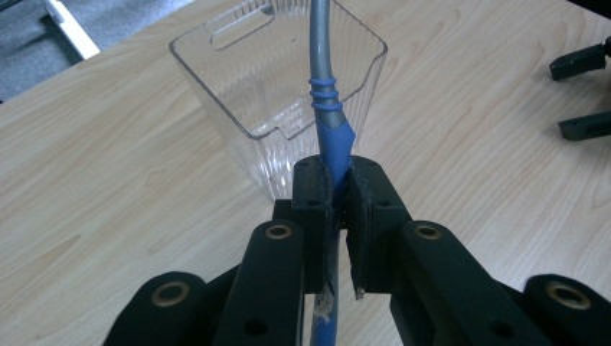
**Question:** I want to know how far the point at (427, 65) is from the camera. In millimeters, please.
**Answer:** 333 millimeters

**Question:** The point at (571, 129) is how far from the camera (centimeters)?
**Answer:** 27.0 centimeters

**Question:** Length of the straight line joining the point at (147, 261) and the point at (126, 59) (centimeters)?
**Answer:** 24.0 centimeters

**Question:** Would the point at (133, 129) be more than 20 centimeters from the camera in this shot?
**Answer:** Yep

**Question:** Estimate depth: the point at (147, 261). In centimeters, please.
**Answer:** 24.3 centimeters

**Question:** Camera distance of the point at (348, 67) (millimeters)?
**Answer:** 242 millimeters

